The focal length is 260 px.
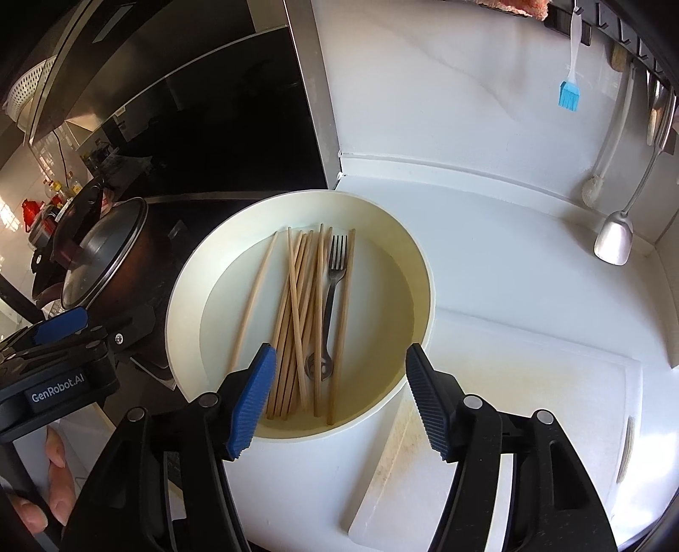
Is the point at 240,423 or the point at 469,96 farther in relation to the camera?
the point at 469,96

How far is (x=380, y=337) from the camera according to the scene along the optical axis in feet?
0.876

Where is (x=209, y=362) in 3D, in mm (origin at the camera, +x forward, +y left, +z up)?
(275, 156, -86)

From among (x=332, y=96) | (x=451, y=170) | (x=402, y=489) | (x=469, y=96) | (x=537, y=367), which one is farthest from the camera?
(x=451, y=170)

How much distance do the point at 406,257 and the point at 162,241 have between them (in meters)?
0.314

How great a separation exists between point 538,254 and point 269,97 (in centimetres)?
45.5

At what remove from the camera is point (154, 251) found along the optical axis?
266mm

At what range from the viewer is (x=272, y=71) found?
0.244 m

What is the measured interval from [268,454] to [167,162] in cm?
59.3

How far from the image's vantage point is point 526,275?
29.8cm

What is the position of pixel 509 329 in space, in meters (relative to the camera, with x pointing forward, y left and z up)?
(0.258, -0.197, -0.046)

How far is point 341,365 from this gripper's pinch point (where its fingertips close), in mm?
133

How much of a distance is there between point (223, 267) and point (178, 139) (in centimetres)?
31.0

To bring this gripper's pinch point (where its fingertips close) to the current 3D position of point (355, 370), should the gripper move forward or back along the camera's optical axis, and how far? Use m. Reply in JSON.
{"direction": "forward", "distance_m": 0.123}

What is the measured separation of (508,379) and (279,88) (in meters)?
0.454

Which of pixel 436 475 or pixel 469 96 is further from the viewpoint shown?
pixel 469 96

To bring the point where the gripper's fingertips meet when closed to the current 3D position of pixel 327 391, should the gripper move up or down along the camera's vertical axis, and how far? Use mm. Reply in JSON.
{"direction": "down", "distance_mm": 63}

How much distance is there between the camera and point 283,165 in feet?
1.279

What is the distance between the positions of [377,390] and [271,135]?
376 mm

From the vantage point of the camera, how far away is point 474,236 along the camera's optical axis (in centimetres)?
34.4

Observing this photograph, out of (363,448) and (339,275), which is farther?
(339,275)

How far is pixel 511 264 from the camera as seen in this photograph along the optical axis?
0.311 m

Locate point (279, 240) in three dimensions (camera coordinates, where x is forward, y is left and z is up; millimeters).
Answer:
(355, 86, 70)

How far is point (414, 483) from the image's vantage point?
194 mm

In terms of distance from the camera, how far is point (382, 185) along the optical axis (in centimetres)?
42.7

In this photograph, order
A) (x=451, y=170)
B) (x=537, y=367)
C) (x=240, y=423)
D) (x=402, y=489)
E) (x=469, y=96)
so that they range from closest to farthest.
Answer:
(x=240, y=423) < (x=402, y=489) < (x=537, y=367) < (x=469, y=96) < (x=451, y=170)

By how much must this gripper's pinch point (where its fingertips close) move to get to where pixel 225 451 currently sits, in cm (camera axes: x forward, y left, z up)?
(-7.2, 3.3, -0.8)
